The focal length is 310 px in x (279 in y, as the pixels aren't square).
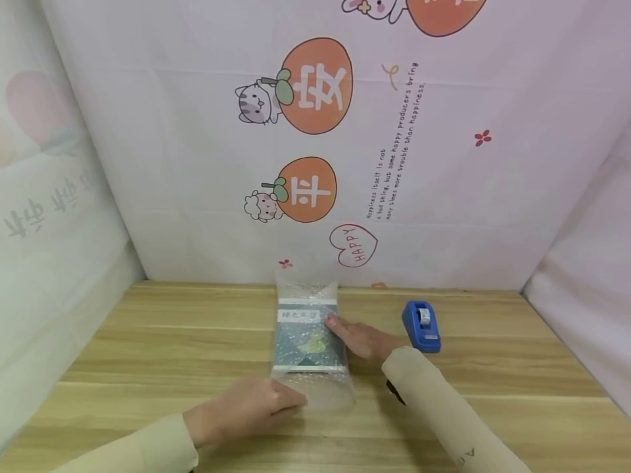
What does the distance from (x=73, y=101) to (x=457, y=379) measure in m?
0.91

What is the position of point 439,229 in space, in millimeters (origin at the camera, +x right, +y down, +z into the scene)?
(277, -17, 717)

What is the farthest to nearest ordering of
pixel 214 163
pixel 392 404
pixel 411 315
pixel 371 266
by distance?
pixel 371 266 > pixel 411 315 > pixel 214 163 > pixel 392 404

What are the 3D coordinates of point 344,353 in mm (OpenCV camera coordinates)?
(58, 261, 629)

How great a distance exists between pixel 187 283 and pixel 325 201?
448 mm

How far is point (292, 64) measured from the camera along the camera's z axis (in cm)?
50.8

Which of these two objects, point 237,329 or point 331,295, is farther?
point 331,295

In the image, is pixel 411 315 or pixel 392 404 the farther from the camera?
pixel 411 315

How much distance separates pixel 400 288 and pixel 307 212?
36.1 cm

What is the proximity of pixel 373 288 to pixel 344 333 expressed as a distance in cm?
27.4

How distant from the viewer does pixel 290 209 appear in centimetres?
67.2

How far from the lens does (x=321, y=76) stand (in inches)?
20.42

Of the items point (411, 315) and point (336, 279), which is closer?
point (411, 315)

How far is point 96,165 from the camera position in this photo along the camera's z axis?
61.6cm

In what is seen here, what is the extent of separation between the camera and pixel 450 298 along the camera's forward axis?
2.718 feet

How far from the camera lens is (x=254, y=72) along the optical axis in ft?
1.67

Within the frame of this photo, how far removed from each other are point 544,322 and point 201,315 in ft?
2.58

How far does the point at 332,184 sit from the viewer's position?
2.082 ft

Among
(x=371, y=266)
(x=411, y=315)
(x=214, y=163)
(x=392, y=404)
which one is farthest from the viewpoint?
(x=371, y=266)

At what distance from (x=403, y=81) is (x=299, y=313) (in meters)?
0.55

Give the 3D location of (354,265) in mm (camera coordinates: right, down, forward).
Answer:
(94, 78, 768)

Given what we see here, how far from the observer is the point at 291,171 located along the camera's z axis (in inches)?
24.33

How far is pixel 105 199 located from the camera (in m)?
0.66
